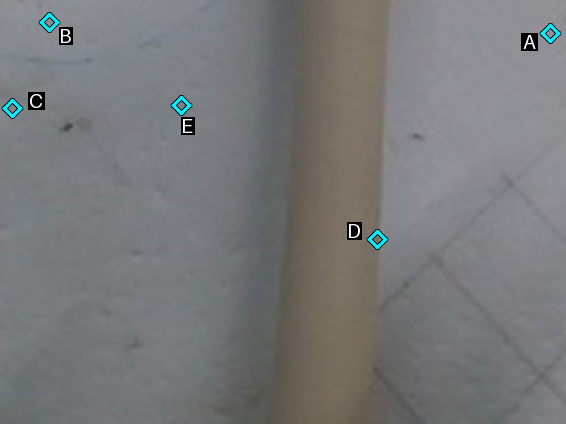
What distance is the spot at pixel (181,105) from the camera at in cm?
12.0 cm.
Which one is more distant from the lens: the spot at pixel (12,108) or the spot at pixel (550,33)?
The spot at pixel (550,33).
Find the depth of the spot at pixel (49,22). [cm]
11.9 cm.
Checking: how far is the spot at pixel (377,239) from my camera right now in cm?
11.9 cm.
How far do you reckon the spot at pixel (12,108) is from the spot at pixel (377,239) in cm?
6.1 cm.
